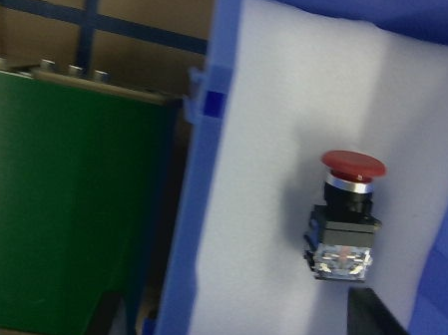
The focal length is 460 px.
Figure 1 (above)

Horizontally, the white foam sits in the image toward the right.
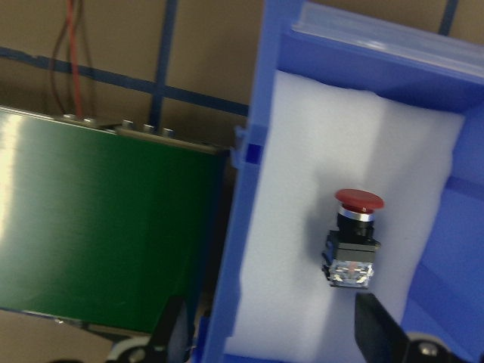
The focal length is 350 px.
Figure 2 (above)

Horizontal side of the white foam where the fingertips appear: left
